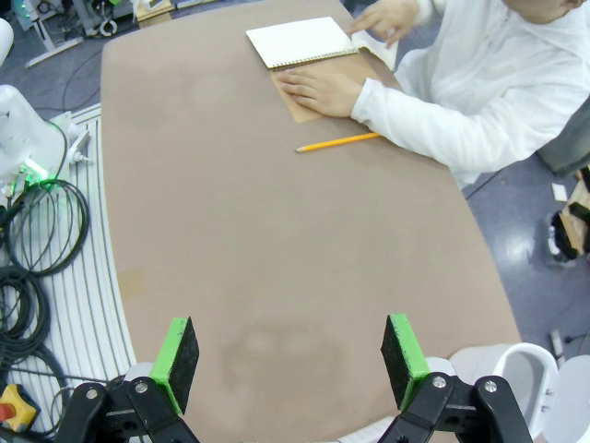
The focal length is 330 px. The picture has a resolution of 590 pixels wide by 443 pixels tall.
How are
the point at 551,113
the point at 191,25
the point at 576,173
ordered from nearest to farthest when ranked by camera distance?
the point at 551,113, the point at 191,25, the point at 576,173

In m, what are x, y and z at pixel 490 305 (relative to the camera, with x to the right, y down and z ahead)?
(0.331, 0.129, 0.489)

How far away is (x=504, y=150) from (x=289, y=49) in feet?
1.521

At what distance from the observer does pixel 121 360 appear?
1.777 ft

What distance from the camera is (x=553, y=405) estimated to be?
0.980 ft

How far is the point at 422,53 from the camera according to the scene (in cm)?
65.3

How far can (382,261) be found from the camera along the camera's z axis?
0.500 m

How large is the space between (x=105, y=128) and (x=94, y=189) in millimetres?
171

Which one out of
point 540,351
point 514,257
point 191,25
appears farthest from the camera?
point 514,257

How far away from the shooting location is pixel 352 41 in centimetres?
65.7

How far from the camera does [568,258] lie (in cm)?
141.9

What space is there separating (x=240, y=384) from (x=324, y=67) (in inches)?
23.19

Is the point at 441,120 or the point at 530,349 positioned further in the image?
the point at 441,120

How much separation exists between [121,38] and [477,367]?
0.945 meters

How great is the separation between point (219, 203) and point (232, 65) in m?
0.304

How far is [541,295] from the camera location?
1472 millimetres

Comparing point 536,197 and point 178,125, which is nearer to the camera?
point 178,125

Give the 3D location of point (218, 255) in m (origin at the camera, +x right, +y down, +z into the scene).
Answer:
(-0.113, 0.038, 0.484)

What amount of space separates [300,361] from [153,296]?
231 mm

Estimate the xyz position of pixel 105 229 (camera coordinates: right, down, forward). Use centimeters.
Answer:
(-39.2, -0.1, 62.0)

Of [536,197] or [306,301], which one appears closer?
[306,301]

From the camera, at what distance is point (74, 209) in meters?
0.627

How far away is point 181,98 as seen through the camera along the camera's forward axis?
575 mm
